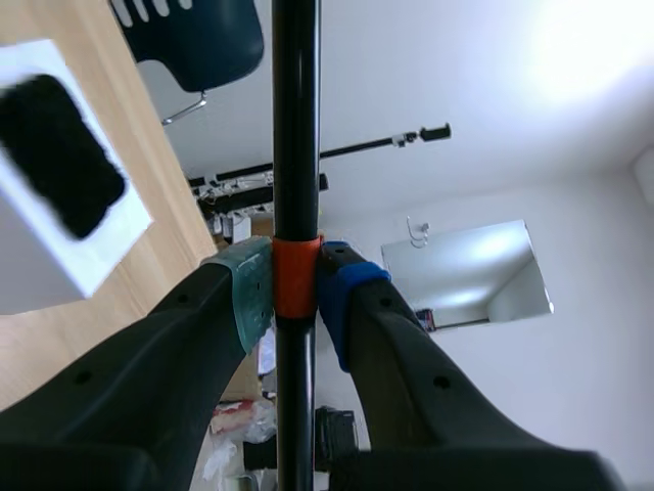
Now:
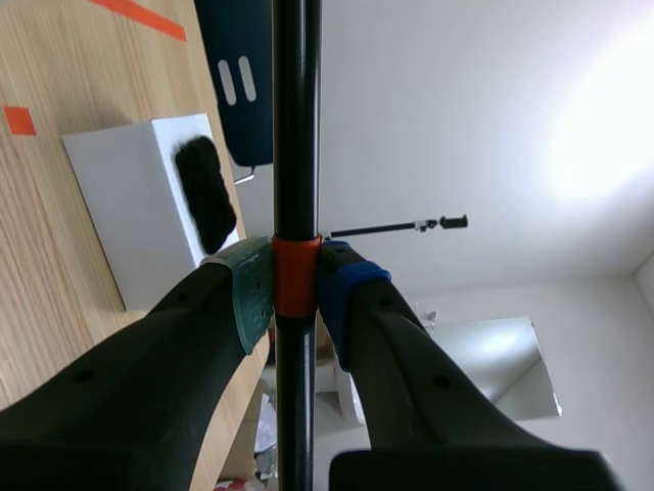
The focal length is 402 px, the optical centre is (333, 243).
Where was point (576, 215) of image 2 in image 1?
[572, 108]
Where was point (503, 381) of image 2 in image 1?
[496, 281]
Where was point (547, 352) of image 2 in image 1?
[539, 252]
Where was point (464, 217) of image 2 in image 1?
[446, 126]
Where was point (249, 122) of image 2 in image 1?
[187, 36]
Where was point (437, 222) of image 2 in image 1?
[417, 135]
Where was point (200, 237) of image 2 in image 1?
[61, 220]
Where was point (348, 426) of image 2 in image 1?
hidden
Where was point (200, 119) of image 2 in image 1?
[40, 47]
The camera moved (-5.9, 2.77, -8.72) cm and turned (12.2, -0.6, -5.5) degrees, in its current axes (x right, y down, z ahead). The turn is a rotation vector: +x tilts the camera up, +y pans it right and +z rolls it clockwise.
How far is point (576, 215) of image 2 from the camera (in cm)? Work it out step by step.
In image 1: (572, 108)
Lens distortion: small
Corrected for the turn = (572, 108) rotated by (-12.2, 0.6, 5.5) degrees = (575, 220)
Parallax in y = 220 - 215 = 5 px, too small to triangulate
Depth by eye ≈ 215.3 cm
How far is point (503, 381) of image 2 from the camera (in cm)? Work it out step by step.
In image 1: (496, 281)
Lens distortion: small
Corrected for the turn = (496, 281) rotated by (-12.2, 0.6, 5.5) degrees = (500, 388)
Parallax in y = 388 - 381 = 7 px, too small to triangulate
Depth by eye ≈ 264.4 cm
